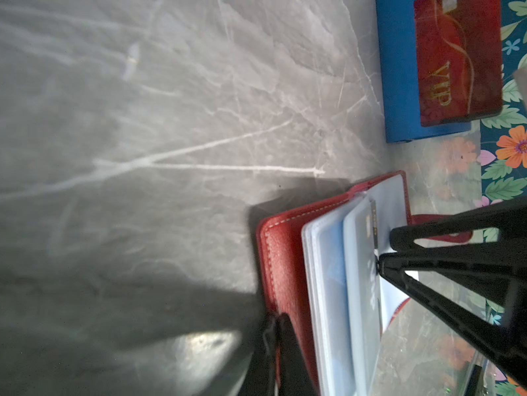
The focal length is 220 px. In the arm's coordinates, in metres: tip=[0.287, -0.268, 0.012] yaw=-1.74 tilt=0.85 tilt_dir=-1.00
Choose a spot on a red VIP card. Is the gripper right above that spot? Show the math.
Red VIP card: at (458, 43)
Where the gripper would land: (277, 321)
Offset right in the image ≈ 0.129 m
Offset up in the image ≈ 0.155 m
Image right, in the arm's axes = (cos(yaw), sin(yaw)) = (cos(-1.74), sin(-1.74)) = (-0.168, -0.986)
Image up, in the arm's axes = (-sin(yaw), cos(yaw)) = (0.986, -0.168)
Move = offset right × image right + offset up × image up = 0.129 × (-0.168, -0.986) + 0.155 × (0.986, -0.168) = (0.131, -0.153) m
New position = tip + move = (0.287, -0.268) + (0.131, -0.153) = (0.418, -0.421) m
Distance to move = √(0.131² + (-0.153)²) = 0.201 m
Lined up (within 0.02 m)? 0.201 ≥ 0.02, so no
